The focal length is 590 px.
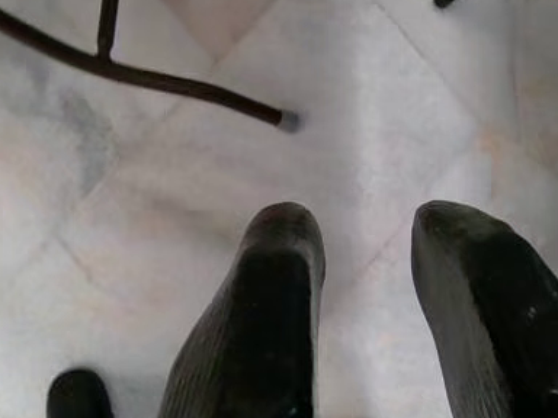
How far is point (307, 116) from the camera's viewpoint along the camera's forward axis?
76.0 cm

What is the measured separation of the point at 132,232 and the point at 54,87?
242 millimetres

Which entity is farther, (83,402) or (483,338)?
(83,402)

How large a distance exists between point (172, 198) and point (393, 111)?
0.998 ft

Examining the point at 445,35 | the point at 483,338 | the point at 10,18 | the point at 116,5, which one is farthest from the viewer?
the point at 445,35

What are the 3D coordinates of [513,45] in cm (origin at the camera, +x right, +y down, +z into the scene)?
(31.0, -21.6, 75.1)

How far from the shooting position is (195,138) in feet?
2.510

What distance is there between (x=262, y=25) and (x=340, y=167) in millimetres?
237

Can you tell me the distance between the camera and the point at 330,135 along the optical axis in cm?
75.0

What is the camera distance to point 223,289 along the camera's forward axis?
74 mm

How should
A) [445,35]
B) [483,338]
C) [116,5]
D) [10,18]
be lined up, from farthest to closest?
1. [445,35]
2. [116,5]
3. [10,18]
4. [483,338]

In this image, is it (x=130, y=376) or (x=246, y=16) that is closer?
(x=130, y=376)

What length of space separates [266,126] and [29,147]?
318mm

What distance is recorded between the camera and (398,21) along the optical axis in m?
0.781

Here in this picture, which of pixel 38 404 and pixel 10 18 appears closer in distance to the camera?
pixel 10 18

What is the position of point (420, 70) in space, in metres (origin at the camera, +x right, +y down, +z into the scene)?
(0.187, -0.184, 0.759)

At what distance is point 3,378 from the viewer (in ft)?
2.361

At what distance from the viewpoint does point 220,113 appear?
0.771m

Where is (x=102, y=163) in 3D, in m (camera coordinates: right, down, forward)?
(-0.230, -0.060, 0.770)

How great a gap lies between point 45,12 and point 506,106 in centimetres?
65.9

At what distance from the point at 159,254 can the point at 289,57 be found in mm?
313

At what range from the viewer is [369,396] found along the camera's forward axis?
0.671m

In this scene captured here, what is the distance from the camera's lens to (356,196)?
72.7 centimetres
